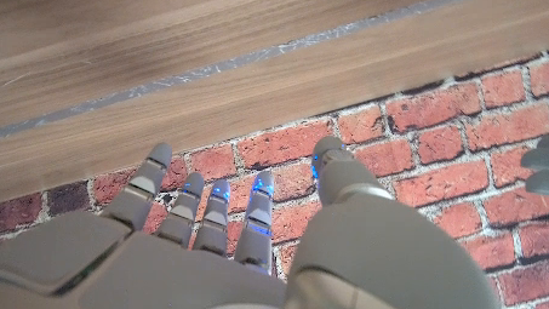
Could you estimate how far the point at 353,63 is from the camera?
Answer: 375 millimeters
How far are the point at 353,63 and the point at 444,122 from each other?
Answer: 309 millimeters
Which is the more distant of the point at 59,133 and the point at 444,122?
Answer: The point at 444,122
